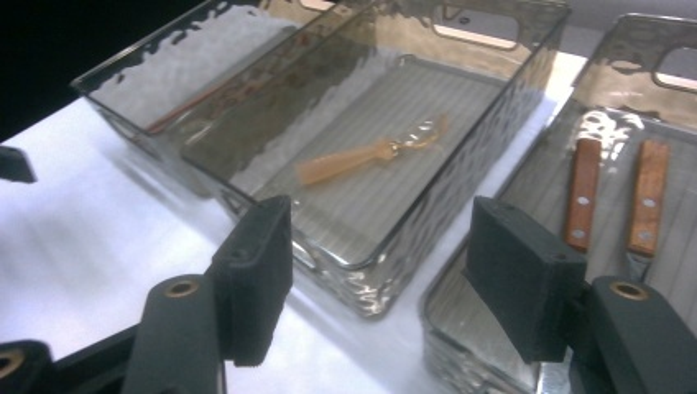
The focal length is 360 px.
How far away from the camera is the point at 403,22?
35.9 centimetres

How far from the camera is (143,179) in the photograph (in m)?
0.338

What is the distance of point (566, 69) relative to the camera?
329mm

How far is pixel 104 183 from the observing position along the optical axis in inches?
13.59

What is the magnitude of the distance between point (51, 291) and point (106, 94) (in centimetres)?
18.5

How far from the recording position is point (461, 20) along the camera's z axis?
0.324 metres

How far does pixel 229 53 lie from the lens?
0.428m

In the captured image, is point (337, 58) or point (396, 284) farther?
point (337, 58)

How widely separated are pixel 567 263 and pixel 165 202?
32.0 cm

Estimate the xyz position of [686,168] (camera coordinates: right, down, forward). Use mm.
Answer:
(235, -20, 247)

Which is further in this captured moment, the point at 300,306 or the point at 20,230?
the point at 20,230

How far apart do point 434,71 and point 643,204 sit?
216mm

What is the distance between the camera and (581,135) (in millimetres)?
280

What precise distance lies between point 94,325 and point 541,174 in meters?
0.339

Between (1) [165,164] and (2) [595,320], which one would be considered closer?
(2) [595,320]

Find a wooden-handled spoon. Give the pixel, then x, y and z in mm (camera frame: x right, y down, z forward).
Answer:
[370,153], at (18, -35, 291)

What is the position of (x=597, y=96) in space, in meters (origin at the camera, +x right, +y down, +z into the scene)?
(0.205, -0.083, 0.291)

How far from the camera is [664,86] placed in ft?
0.840
